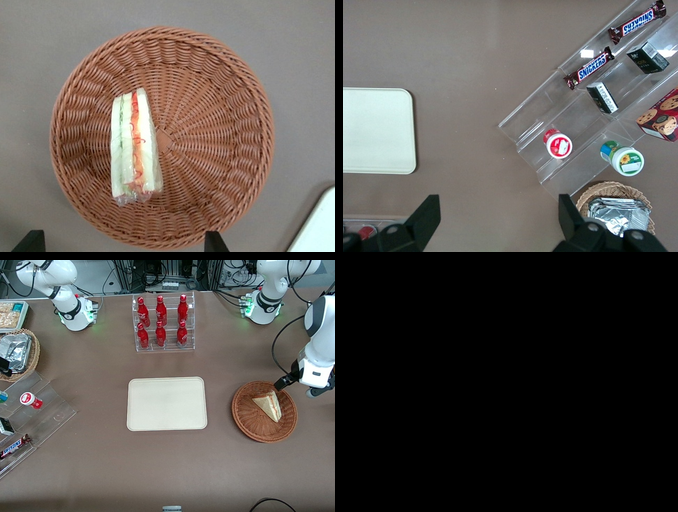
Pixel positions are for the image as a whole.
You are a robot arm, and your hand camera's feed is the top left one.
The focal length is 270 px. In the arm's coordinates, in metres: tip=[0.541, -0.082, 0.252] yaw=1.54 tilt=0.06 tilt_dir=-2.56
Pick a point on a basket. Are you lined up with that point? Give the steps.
Basket: pixel (222, 102)
Spot straight below the gripper: (138, 182)
Gap right in the picture ≈ 0.114 m
Gap up in the picture ≈ 0.088 m
Picture right, in the arm's axes = (cos(yaw), sin(yaw)) = (cos(1.54), sin(1.54)) = (0.031, 1.000)
Picture up, in the arm's axes = (-sin(yaw), cos(yaw)) = (-1.000, 0.031)
Move = gap right × picture right + gap up × picture up = 0.114 × (0.031, 1.000) + 0.088 × (-1.000, 0.031) = (-0.084, 0.117) m
New position = tip + move = (0.541, -0.082) + (-0.084, 0.117) = (0.457, 0.035) m
Distance to move = √((-0.084)² + 0.117²) = 0.144 m
Lined up (within 0.02 m)? 0.144 ≥ 0.02, so no
